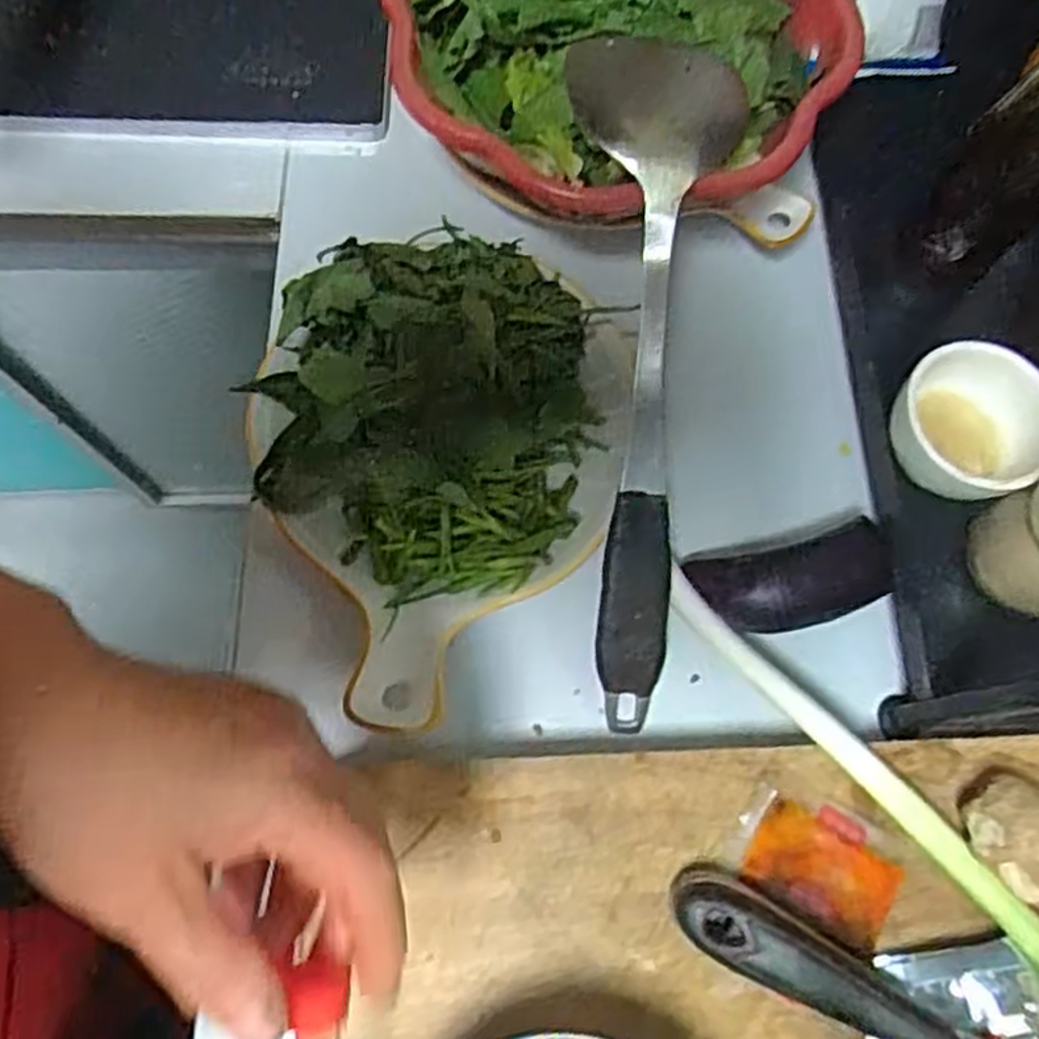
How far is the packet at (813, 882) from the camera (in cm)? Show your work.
Edges: (752, 822), (891, 911)
Actual size ≈ 6.9 cm
Apparent size = √((891 − 752)² + (911 − 822)²) = 165 px
Focal length ≈ 910 px
Distance from the camera = focal length × actual size ÷ apparent size = 910 × 6.9 ÷ 165 = 38.1 cm
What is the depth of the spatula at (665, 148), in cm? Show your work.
Edges: (600, 37), (639, 732)
Actual size ≈ 34.2 cm
Apparent size = √((639 − 600)² + (732 − 37)²) = 696 px
Distance from the camera = focal length × actual size ÷ apparent size = 910 × 34.2 ÷ 696 = 44.7 cm
